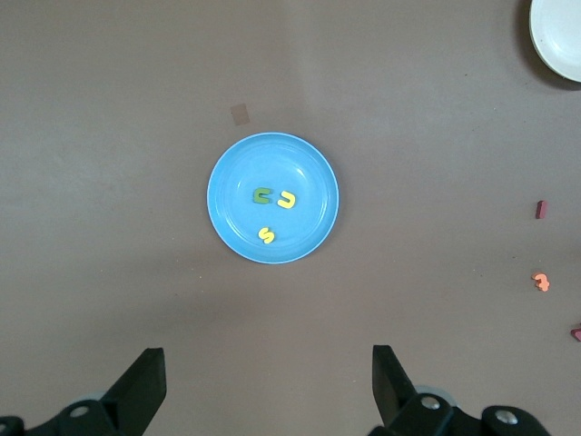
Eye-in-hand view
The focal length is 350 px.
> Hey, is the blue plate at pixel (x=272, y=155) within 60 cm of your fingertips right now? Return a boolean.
True
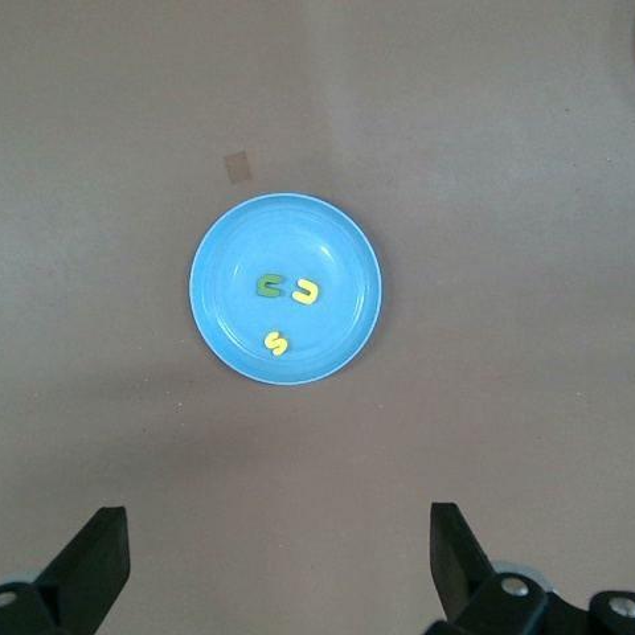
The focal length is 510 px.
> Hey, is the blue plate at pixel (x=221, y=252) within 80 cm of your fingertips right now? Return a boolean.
True
